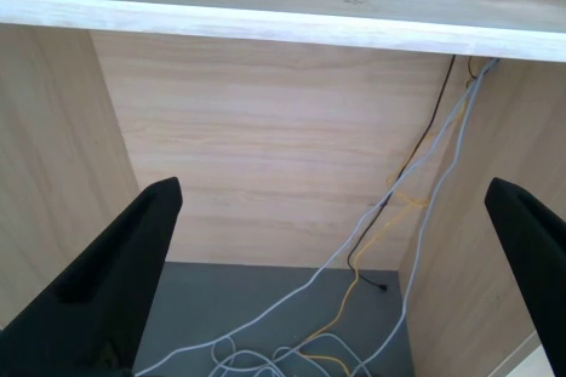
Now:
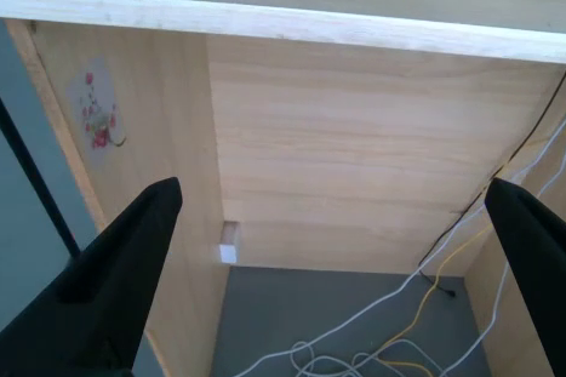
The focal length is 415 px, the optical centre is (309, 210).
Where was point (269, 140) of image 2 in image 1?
[174, 133]
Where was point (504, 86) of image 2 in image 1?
[394, 77]
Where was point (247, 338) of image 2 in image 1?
[170, 331]
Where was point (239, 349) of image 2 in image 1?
[160, 342]
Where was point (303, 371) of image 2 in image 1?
[222, 365]
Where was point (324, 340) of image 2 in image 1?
[247, 333]
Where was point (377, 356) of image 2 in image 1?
[298, 350]
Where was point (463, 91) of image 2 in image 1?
[355, 82]
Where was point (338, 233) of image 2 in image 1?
[263, 227]
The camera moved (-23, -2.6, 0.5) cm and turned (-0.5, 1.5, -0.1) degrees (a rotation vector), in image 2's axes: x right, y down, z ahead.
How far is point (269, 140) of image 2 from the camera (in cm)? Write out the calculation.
Same point in image 1: (174, 133)
Lens distortion: small
Without the rotation = (174, 133) rotated by (0.5, -1.5, 0.1) degrees = (162, 128)
Parallax in x = 162 − 269 = -107 px
Pixels from centre = 162 − 309 = -147 px
Depth = (focal length × move right − pixels from centre × move ahead) ÷ parallax = (415 × (-23) − (-147) × 0.5) ÷ (-107) = (-9545 − (-73.5)) ÷ (-107) = -9471.5 ÷ (-107) = 88.5 cm
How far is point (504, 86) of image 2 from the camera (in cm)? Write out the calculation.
Same point in image 1: (394, 77)
Lens distortion: small
Without the rotation = (394, 77) rotated by (0.5, -1.5, 0.1) degrees = (383, 74)
Parallax in x = 383 − 504 = -121 px
Pixels from centre = 383 − 309 = 74 px
Depth = (focal length × move right − pixels from centre × move ahead) ÷ parallax = (415 × (-23) − 74 × 0.5) ÷ (-121) = (-9545 − 37) ÷ (-121) = -9582 ÷ (-121) = 79.2 cm
